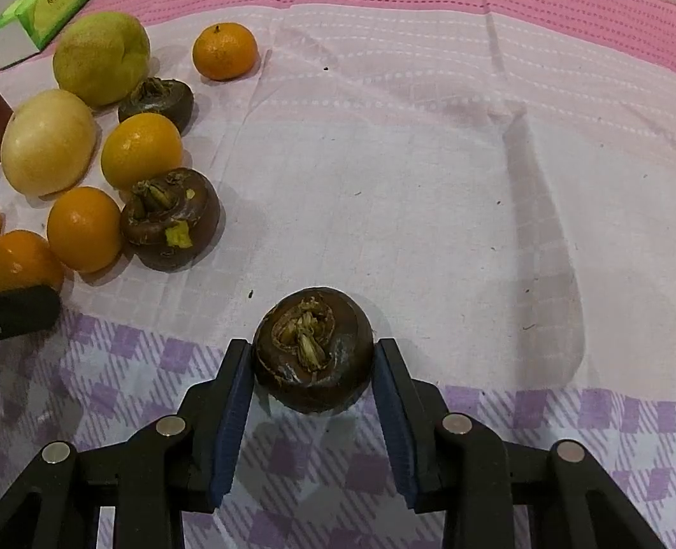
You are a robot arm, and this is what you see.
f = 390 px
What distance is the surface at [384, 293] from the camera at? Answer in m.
It's about 0.140m away.
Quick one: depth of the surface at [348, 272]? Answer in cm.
Estimated at 14.5cm.
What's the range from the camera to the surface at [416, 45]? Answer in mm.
It's roughly 205mm from the lens.
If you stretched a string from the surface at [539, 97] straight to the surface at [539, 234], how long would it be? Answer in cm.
Around 9.6cm, point to point.
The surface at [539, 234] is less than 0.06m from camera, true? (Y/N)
N
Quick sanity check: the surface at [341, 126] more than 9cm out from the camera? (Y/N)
Y
